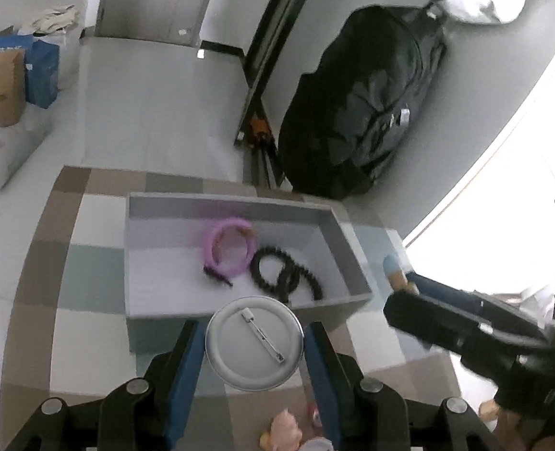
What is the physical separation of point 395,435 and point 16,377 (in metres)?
0.221

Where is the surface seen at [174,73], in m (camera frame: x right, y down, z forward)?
(-0.585, -0.920, 1.515)

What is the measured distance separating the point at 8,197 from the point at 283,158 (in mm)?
808

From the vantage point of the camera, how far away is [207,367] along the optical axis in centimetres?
19.3

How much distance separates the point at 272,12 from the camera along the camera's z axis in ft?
5.464

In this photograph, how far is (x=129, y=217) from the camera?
20.5 cm

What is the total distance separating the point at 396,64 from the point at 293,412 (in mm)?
491

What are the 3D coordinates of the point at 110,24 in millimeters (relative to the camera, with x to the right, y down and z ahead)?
(-1229, -1626, 1643)

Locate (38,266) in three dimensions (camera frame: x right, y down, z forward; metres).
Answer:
(-0.191, 0.028, 0.179)

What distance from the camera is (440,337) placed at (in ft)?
0.357

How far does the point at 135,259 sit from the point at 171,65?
1.802 meters

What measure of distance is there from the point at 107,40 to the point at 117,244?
2313 millimetres

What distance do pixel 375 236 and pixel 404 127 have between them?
9.74 inches

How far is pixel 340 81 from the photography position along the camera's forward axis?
1.614 feet

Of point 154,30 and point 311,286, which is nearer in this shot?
point 311,286

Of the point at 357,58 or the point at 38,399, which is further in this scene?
the point at 357,58

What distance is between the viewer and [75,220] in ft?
0.731

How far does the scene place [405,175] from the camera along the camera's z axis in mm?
539

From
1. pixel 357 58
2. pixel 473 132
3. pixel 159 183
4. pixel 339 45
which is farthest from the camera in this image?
pixel 339 45

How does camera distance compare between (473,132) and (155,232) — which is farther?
(473,132)

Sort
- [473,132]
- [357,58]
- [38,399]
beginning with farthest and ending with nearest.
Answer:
[357,58]
[473,132]
[38,399]

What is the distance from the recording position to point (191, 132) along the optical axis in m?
1.140

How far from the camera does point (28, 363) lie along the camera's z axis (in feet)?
0.430
